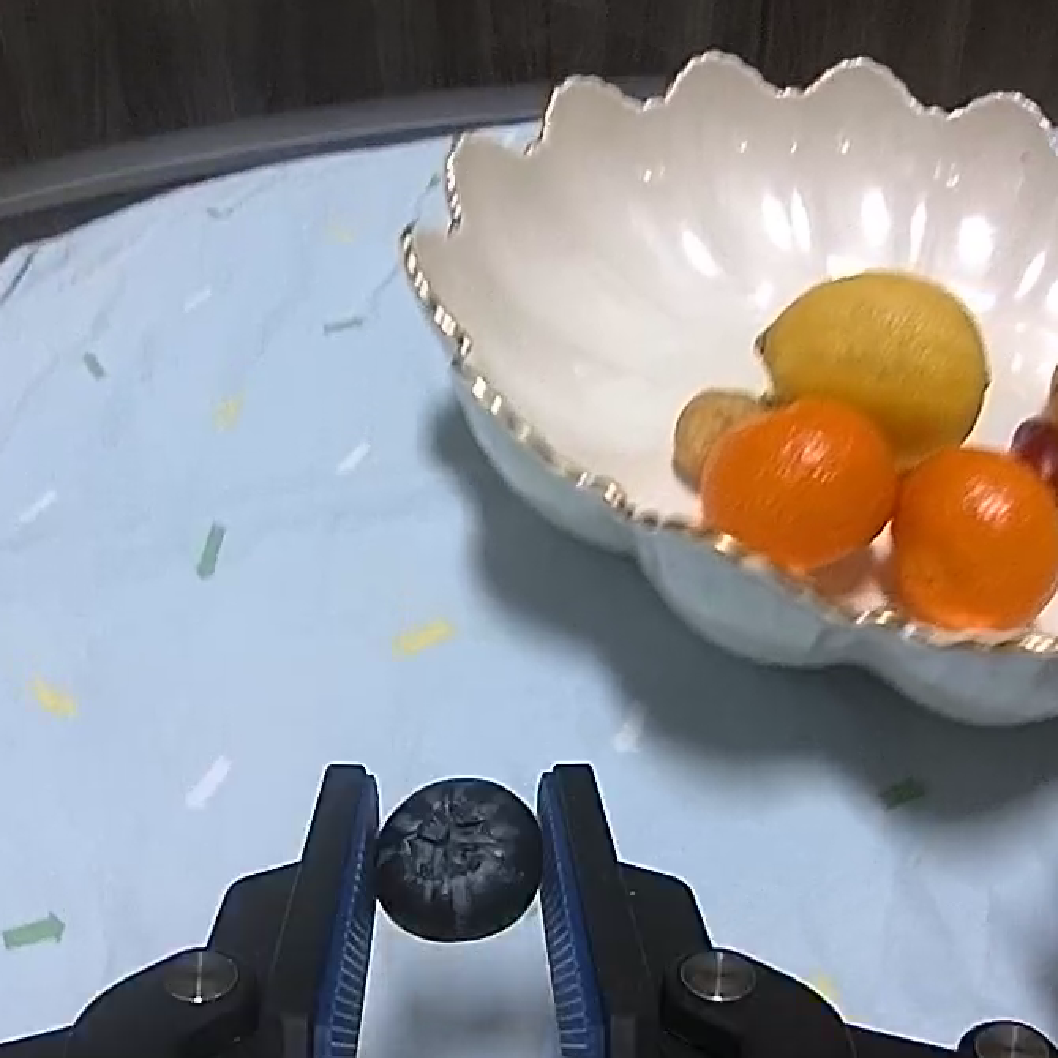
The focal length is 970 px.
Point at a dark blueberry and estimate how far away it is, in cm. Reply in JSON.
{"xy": [453, 874], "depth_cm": 11.0}
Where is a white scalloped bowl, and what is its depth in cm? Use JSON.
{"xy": [611, 269], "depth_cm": 30.7}
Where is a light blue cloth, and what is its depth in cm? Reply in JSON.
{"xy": [182, 539], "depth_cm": 25.6}
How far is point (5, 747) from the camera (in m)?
0.211
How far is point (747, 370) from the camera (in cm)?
29.4
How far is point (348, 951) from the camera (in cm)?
8.8
